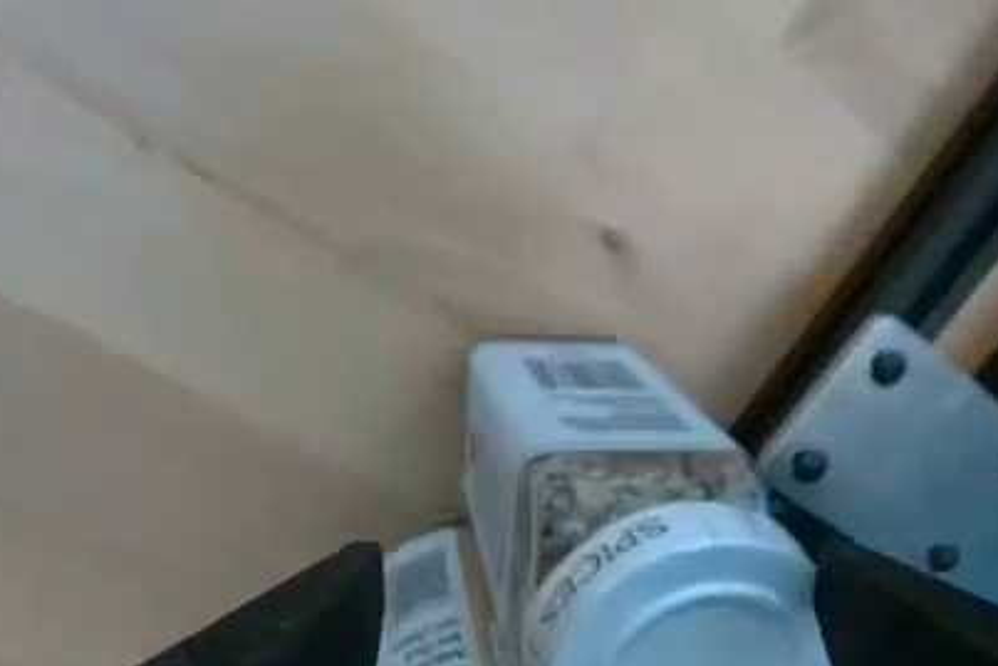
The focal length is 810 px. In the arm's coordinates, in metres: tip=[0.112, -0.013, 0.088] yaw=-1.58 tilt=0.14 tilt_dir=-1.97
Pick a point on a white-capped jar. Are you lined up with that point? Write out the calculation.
White-capped jar: pixel (650, 570)
Where the gripper would land: (608, 557)
Gap right in the image ~ 0.006 m
Gap up in the image ~ -0.001 m
Image right, in the arm's axes = (cos(yaw), sin(yaw)) = (cos(-1.58), sin(-1.58)) = (-0.009, -1.000)
Image up, in the arm's axes = (-sin(yaw), cos(yaw)) = (1.000, -0.009)
Move = gap right * image right + gap up * image up = 0.006 * (-0.009, -1.000) + (-0.001) * (1.000, -0.009) = (-0.001, -0.006) m
Goal = tip + move = (0.112, -0.013) + (-0.001, -0.006) = (0.111, -0.019) m
Distance to move = sqrt((-0.001)**2 + (-0.006)**2) = 0.006 m
Lined up (within 0.02 m)? 0.006 < 0.02, so yes
